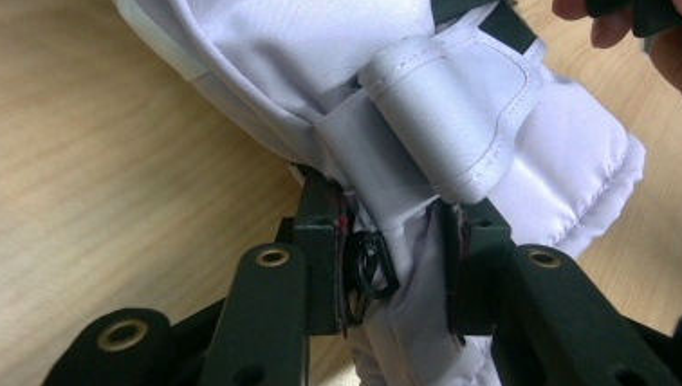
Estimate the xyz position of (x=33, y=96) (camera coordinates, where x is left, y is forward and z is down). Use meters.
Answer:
(0.113, 0.144, -0.036)

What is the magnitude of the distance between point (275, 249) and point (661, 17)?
123 mm

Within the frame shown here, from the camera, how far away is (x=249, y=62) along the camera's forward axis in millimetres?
92

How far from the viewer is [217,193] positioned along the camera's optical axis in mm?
152

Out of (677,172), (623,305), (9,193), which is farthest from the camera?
(677,172)

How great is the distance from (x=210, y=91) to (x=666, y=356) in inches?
4.31

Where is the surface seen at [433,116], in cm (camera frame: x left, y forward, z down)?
(-1.8, 7.7, -1.5)

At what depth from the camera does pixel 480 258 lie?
7.8cm

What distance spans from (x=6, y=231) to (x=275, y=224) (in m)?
0.085

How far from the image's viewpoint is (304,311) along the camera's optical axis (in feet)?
0.196

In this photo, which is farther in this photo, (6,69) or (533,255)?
(6,69)

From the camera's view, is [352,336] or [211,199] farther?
[211,199]

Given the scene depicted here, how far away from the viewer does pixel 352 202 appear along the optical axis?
9.3cm

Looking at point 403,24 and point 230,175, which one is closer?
point 403,24

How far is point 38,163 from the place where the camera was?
0.444 feet

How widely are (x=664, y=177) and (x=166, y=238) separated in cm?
30.1

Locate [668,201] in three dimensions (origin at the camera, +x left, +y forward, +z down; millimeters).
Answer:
(-210, 245, 5)

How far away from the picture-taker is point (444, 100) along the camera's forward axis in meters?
0.077

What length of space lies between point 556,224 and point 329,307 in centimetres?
6.7

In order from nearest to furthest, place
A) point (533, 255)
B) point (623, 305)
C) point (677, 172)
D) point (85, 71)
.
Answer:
point (533, 255), point (85, 71), point (623, 305), point (677, 172)

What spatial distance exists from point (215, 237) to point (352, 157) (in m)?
0.079

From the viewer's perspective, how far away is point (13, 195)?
129 mm

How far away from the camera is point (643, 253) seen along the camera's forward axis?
0.217m
